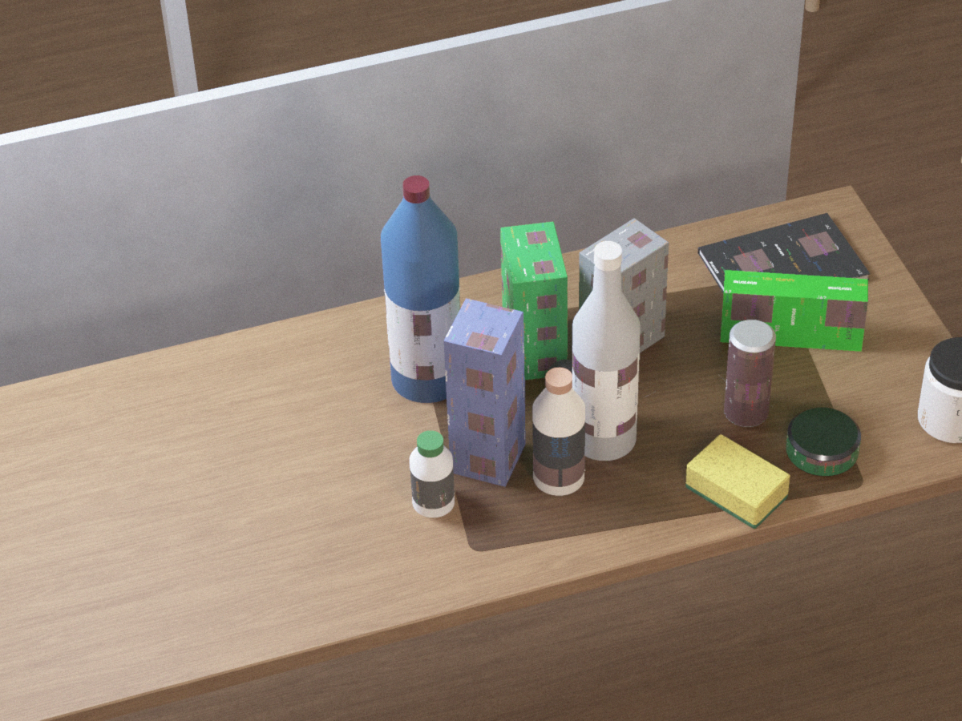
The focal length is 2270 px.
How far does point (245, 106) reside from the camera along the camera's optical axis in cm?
286.7

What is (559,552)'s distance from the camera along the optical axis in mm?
2573

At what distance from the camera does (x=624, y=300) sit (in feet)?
8.298

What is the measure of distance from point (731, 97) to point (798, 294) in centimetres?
47.7

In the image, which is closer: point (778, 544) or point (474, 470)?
point (474, 470)

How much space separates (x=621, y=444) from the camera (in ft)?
8.710

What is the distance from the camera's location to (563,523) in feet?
8.537

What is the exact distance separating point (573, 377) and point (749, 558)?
41.21 inches

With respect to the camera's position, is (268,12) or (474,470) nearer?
(474,470)

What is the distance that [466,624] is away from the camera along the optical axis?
3487mm

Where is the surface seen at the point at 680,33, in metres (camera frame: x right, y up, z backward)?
(0.263, 0.433, -3.007)

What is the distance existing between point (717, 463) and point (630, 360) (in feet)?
0.531

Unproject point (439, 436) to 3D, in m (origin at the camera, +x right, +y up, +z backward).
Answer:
(-0.046, -0.085, -2.560)

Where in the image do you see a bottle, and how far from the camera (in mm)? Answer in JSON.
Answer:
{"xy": [432, 476], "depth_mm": 2563}

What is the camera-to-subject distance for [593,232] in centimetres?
321.3

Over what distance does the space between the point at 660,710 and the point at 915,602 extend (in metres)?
0.449

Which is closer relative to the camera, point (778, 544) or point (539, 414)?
point (539, 414)

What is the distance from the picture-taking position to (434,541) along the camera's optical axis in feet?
8.496
